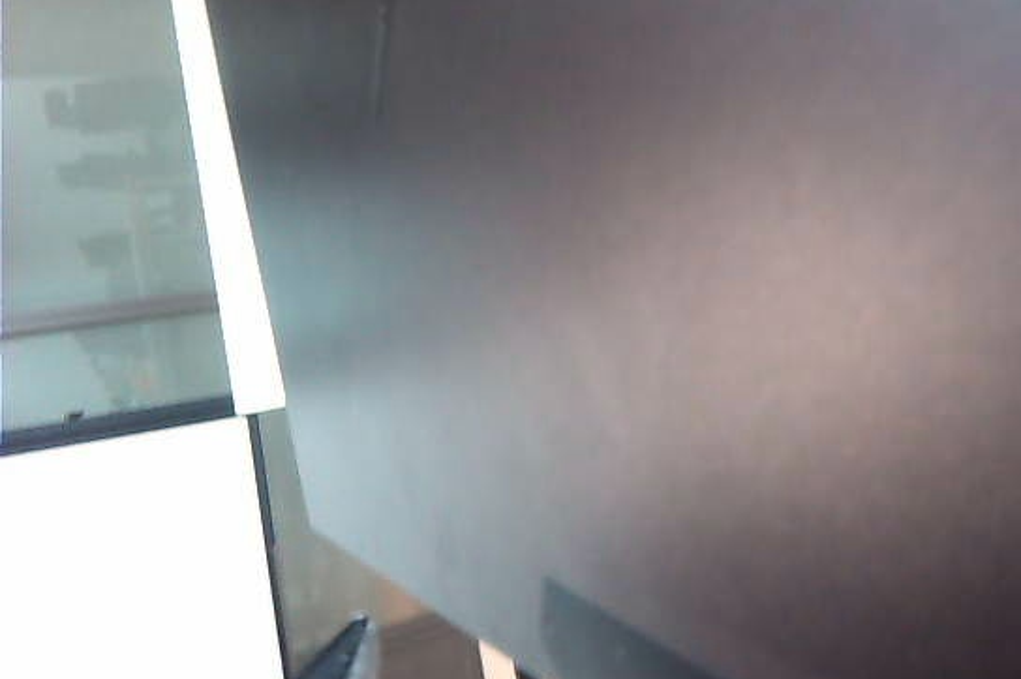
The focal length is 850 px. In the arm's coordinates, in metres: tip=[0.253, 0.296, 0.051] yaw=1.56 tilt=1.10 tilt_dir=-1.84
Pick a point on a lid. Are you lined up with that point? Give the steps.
Lid: at (749, 257)
Going straight down, the gripper lands at: (555, 616)
Error right in the image ≈ 0.029 m
Error up in the image ≈ 0.050 m
Image right, in the arm's axes = (cos(yaw), sin(yaw)) = (cos(1.56), sin(1.56)) = (0.011, 1.000)
Image up, in the arm's axes = (-sin(yaw), cos(yaw)) = (-1.000, 0.011)
Move = error right × image right + error up × image up = 0.029 × (0.011, 1.000) + 0.050 × (-1.000, 0.011) = (-0.050, 0.030) m
Goal = tip + move = (0.253, 0.296) + (-0.050, 0.030) = (0.203, 0.326) m
Length of the move = √((-0.050)² + 0.030²) = 0.058 m
Lined up (within 0.02 m)? 0.058 ≥ 0.02, so no
